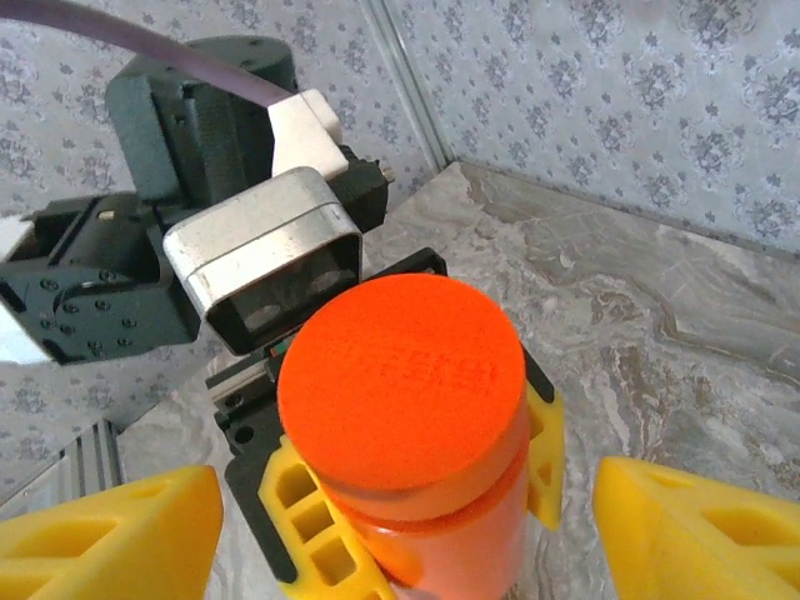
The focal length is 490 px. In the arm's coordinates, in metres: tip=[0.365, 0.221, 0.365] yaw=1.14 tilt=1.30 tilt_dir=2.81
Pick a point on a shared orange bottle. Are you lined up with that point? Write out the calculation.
Shared orange bottle: at (401, 384)
Where the gripper would land if lowered straight down: (407, 485)
Gap right in the image ~ 0.006 m
Gap up in the image ~ 0.011 m
Image right, in the arm's axes = (cos(yaw), sin(yaw)) = (cos(1.14), sin(1.14)) = (0.418, 0.909)
Image up, in the arm's axes = (-sin(yaw), cos(yaw)) = (-0.909, 0.418)
Move = gap right * image right + gap up * image up = 0.006 * (0.418, 0.909) + 0.011 * (-0.909, 0.418) = (-0.007, 0.010) m
Target = tip + move = (0.365, 0.221) + (-0.007, 0.010) = (0.358, 0.231) m
Length of the move = sqrt((-0.007)**2 + 0.010**2) = 0.012 m
Lined up (within 0.02 m)? 0.012 < 0.02, so yes
